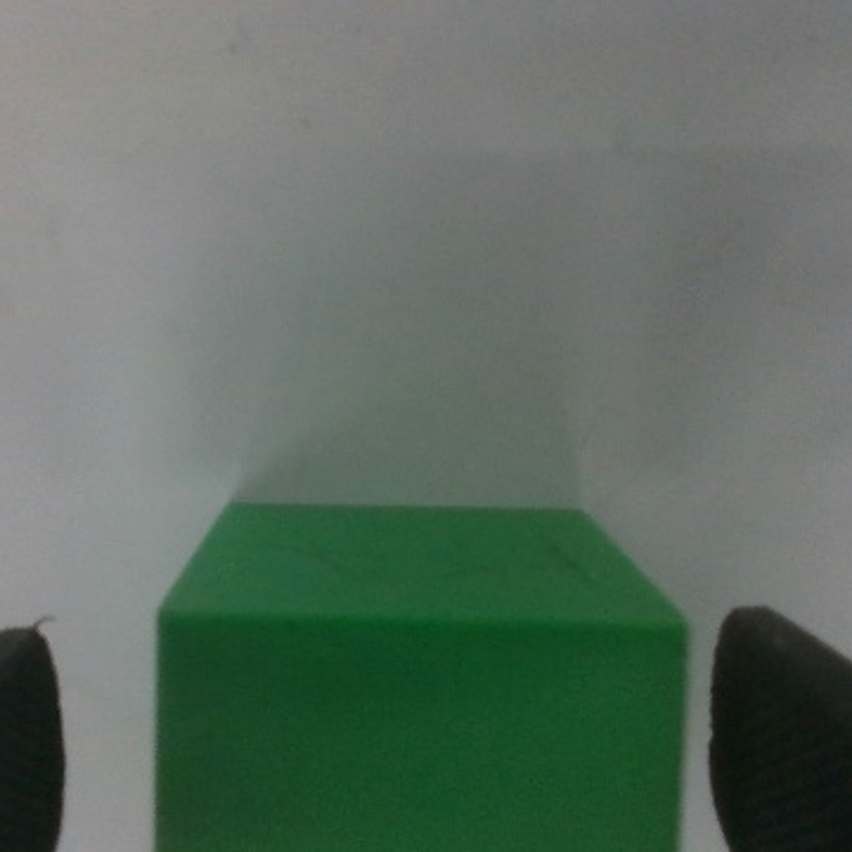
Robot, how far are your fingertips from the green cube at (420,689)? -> ~0.5 inches
